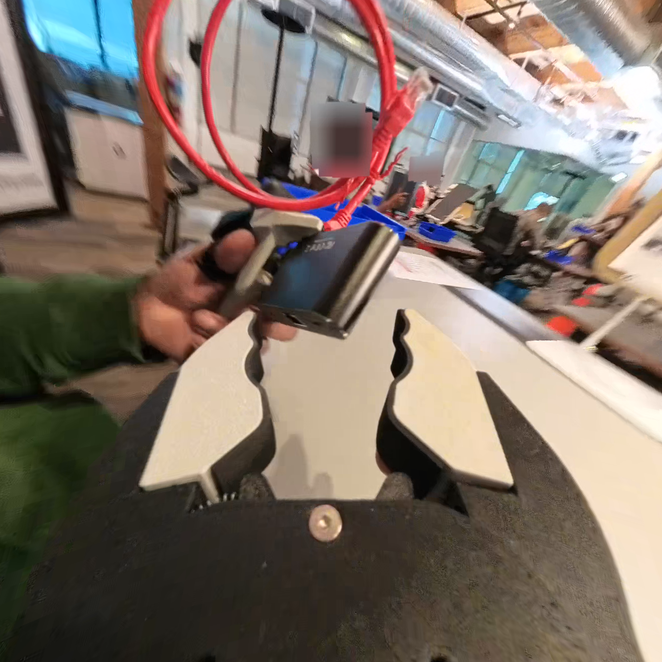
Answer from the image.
### Which lies at the greater depth: the spot at pixel [471, 269] or the loose plug located at [412, 89]?
the spot at pixel [471, 269]

### Give me the range from the camera to the desk located at [329, 394].
28.0 cm

### what's the real distance the loose plug located at [412, 89] to the printed sheet located at [426, 268]
68.3 cm

### The spot at pixel [644, 171] vs the printed sheet located at [426, 268]: how much deeper into the scene is the first?
397.5 cm

### Estimate the distance between the camera and the spot at pixel [109, 189].
310.5 cm

### Identify whichever of the spot at pixel [242, 339] and the spot at pixel [508, 658] lies farther from the camera.
the spot at pixel [242, 339]

### What's nearer the camera in this picture, the spot at pixel [66, 12] or the spot at pixel [181, 456]?
the spot at pixel [181, 456]

### Please compute the straight-line distance between the spot at pixel [181, 456] and the desk located at [329, 394].
22.0 cm

